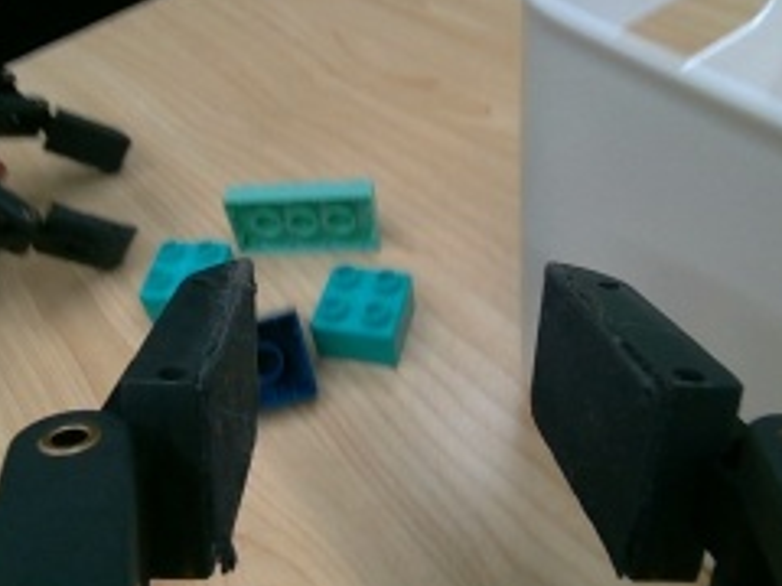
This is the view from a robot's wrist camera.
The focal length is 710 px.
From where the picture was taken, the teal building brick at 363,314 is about 255 millimeters away.
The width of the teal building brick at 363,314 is 35 millimeters.
